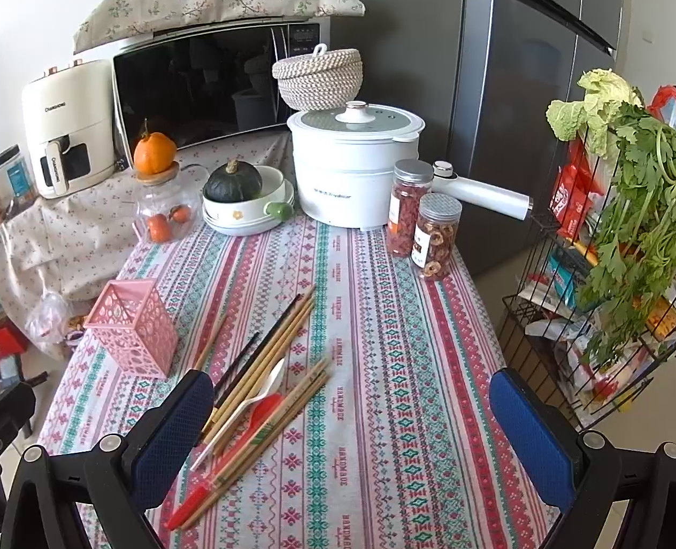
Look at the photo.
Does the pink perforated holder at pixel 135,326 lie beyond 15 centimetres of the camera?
yep
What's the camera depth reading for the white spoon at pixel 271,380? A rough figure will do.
34 centimetres
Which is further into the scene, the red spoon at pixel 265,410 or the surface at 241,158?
the surface at 241,158
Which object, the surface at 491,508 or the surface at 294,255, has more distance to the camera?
the surface at 294,255
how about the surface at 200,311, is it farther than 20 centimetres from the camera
yep
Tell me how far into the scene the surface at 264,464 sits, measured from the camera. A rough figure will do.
28 centimetres
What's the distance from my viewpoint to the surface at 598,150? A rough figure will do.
26 centimetres
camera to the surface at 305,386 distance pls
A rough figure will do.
34 centimetres
